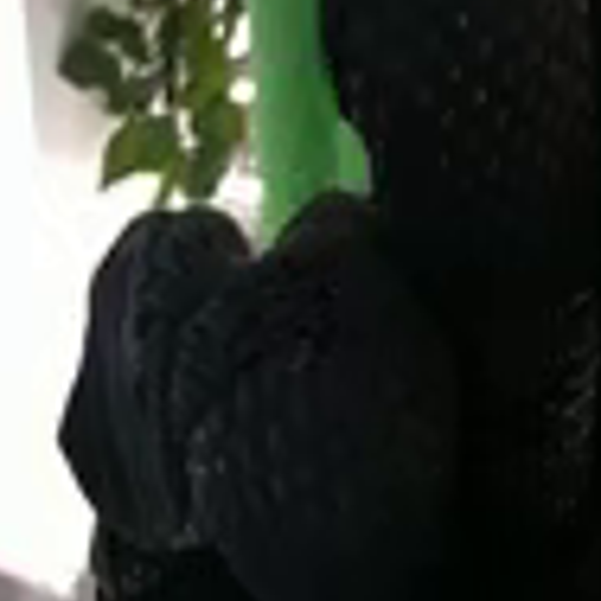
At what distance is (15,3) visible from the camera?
2727mm

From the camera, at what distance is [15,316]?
9.739ft

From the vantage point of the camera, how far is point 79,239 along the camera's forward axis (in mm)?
2979

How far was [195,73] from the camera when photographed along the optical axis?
2.99m

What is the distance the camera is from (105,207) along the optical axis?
3042 mm
